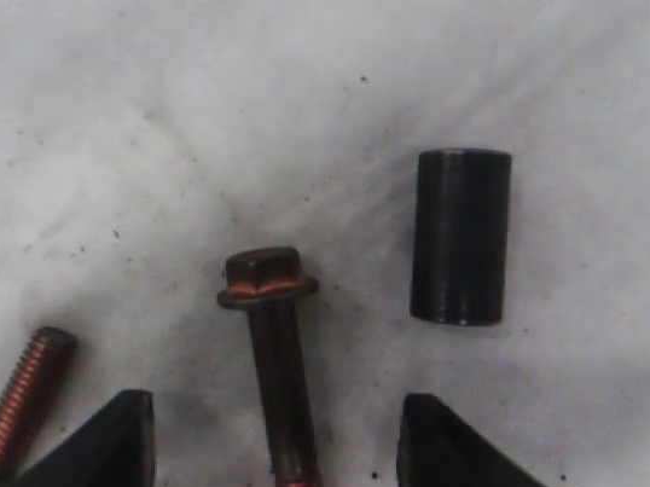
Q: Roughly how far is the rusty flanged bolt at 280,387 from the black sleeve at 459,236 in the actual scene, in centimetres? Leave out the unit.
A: 5
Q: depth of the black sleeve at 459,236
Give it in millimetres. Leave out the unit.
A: 114
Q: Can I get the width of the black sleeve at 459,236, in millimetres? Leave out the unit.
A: 17
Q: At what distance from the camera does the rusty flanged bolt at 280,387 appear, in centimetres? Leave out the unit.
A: 12
